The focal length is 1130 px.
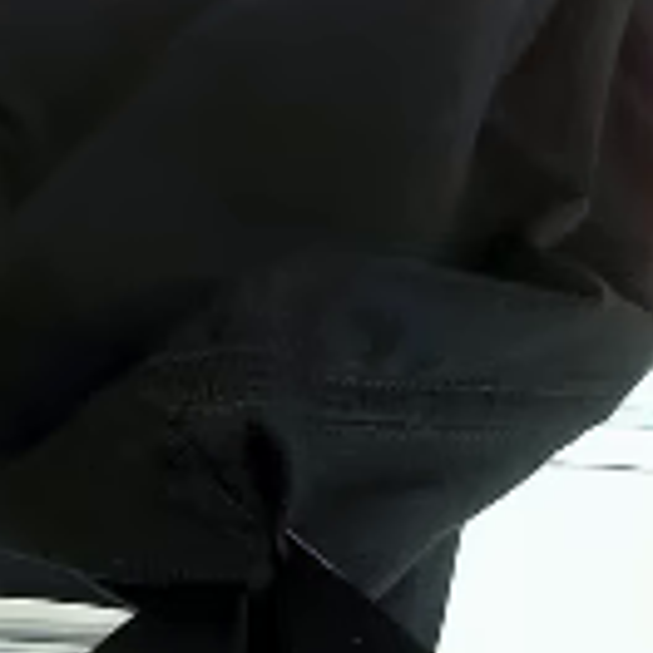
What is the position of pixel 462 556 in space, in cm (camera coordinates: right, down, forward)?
(5.1, 8.5, 41.9)

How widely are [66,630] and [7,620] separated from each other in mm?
23

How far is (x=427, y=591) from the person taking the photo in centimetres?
41.7

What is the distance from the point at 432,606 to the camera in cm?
41.9

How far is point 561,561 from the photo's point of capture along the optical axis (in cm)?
42.2

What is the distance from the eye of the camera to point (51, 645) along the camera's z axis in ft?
1.370

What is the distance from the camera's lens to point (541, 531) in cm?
41.7

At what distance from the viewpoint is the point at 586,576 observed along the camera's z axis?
425mm

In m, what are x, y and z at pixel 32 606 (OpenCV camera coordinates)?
(-0.110, 0.104, 0.411)

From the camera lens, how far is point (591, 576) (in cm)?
42.5

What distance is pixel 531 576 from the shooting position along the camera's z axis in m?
0.423

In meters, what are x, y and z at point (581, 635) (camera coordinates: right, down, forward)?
(0.098, 0.119, 0.434)

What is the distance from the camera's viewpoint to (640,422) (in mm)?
404
